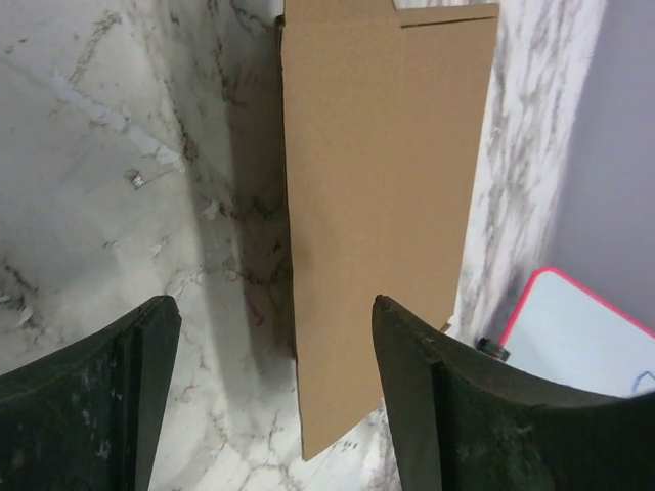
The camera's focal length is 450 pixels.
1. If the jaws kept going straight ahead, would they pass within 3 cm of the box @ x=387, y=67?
no
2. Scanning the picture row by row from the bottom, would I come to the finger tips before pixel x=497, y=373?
no
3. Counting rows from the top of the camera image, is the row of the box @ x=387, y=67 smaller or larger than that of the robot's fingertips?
smaller
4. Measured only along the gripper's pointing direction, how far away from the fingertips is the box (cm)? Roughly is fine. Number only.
6
